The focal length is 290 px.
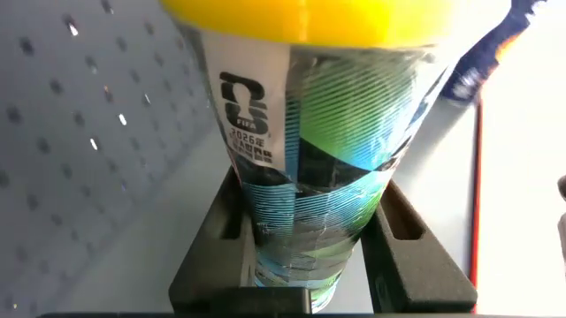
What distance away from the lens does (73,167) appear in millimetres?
197

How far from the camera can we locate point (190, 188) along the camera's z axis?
0.943 feet

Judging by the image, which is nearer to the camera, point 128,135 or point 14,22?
point 14,22

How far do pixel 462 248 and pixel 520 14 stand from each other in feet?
0.80

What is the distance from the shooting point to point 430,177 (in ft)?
0.99

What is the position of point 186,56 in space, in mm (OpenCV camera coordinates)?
(-87, -101, 265)

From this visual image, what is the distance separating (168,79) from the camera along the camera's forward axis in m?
0.25

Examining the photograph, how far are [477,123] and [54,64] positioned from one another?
0.42 metres

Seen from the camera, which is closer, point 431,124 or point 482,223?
point 482,223

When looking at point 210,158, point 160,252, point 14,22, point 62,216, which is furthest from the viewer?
point 210,158

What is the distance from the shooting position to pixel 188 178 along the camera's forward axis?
0.968ft

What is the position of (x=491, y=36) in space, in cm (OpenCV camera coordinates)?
(22.8, -14.1, 31.2)

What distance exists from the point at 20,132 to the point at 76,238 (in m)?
0.09

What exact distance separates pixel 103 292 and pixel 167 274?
0.161ft

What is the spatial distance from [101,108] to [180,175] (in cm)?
11.1

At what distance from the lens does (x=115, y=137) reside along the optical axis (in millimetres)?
221

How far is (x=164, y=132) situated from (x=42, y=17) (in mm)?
130

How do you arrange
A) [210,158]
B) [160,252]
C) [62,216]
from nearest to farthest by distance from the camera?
[62,216]
[160,252]
[210,158]

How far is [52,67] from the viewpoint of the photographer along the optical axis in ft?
0.54

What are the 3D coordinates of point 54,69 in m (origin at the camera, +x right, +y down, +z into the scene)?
(-0.130, -0.055, 0.165)

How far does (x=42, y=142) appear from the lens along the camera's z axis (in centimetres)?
17.3

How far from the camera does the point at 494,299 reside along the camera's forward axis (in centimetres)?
23.9

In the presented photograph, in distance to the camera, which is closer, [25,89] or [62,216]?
[25,89]
